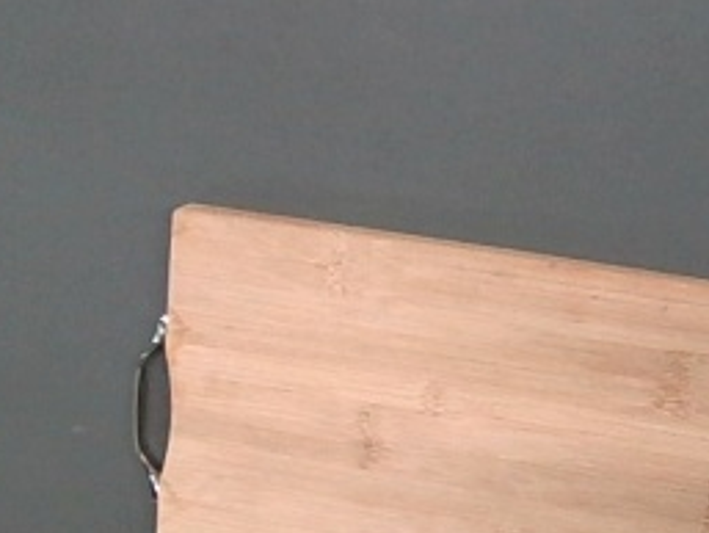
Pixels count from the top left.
the spot at pixel (539, 37) or the spot at pixel (211, 465) in front:
the spot at pixel (539, 37)
the board at (464, 457) distance from lens:
56.9 centimeters
farther one between the spot at pixel (635, 95) and the spot at pixel (51, 363):
the spot at pixel (51, 363)
range to the spot at pixel (553, 12):
52.1 centimeters
